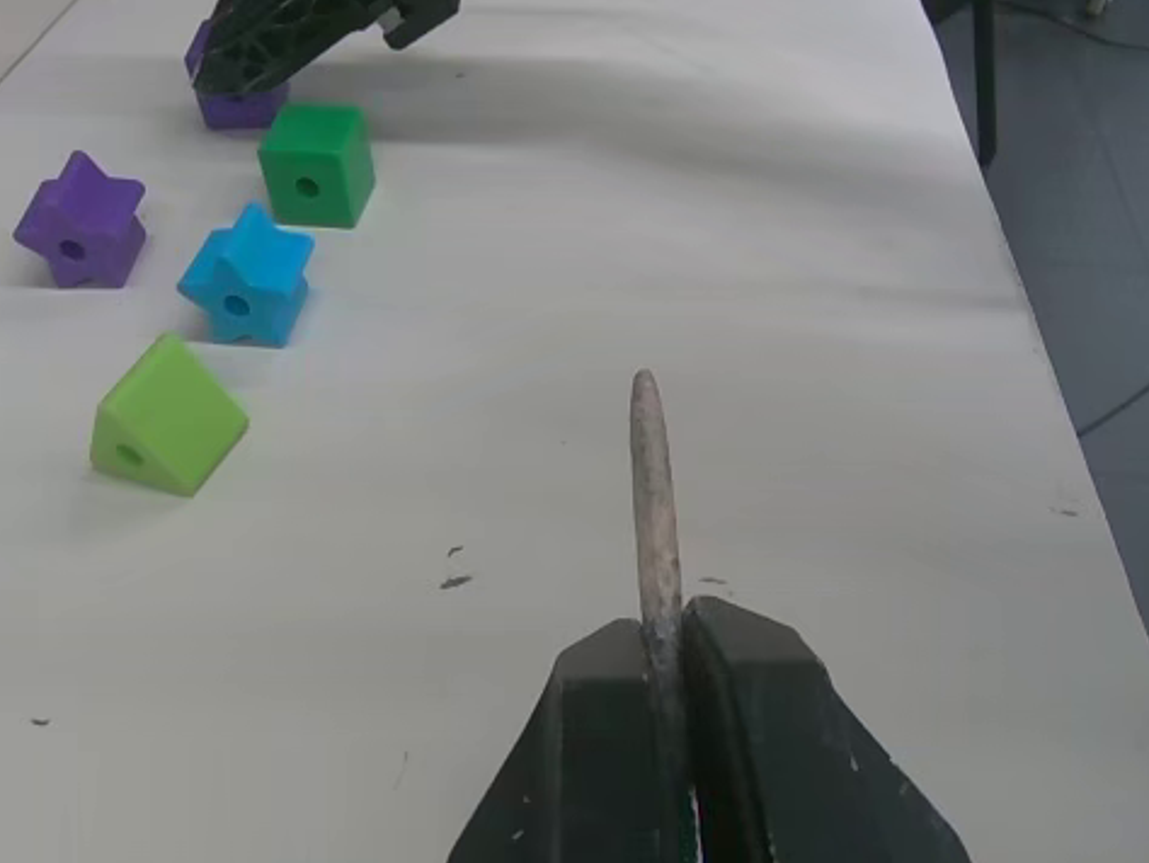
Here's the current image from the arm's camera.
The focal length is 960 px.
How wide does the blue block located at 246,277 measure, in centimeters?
About 3.1 centimeters.

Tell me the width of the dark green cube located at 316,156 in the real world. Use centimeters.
About 3.6 centimeters, judging by the image.

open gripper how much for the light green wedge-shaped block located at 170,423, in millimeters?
Around 31 millimeters across.

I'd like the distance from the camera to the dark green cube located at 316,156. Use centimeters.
Its depth is about 30.6 centimeters.

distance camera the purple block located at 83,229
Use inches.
11.4 inches, roughly.

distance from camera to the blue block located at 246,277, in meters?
The blue block located at 246,277 sits about 0.270 meters away.

